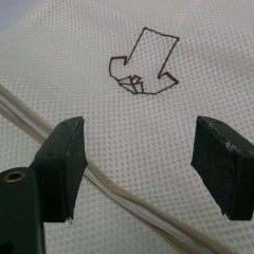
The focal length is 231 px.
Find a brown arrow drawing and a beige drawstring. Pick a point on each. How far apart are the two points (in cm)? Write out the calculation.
Brown arrow drawing: at (143, 63), depth ≈ 19.5 cm
Beige drawstring: at (10, 112), depth ≈ 16.5 cm
Difference across the image ≈ 10.7 cm
Depth difference = 19.5 − 16.5 = 3.0 cm
Distance = √(difference across the image² + depth difference²) = √(10.7² + 3.0²) = 11.1 cm
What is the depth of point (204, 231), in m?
0.132
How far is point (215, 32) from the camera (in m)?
0.190
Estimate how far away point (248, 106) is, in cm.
16.4
